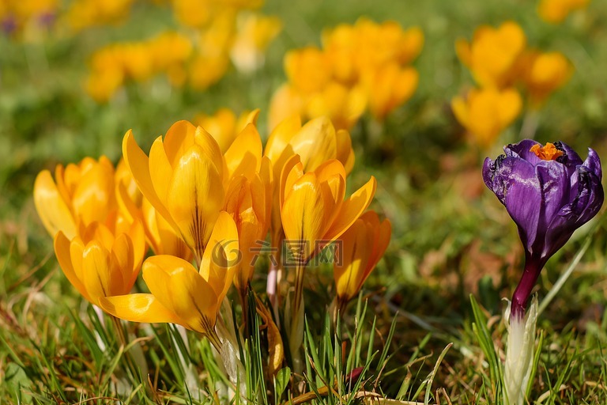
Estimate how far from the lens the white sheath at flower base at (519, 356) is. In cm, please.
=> about 32.3 centimetres
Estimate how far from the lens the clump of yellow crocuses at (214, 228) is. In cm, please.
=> about 29.9 centimetres
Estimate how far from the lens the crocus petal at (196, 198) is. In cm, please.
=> about 29.9 centimetres
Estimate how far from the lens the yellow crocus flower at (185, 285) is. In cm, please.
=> about 29.3 centimetres
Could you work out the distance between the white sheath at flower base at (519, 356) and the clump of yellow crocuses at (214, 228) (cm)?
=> about 11.7 centimetres
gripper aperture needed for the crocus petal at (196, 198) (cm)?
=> about 1.8 centimetres
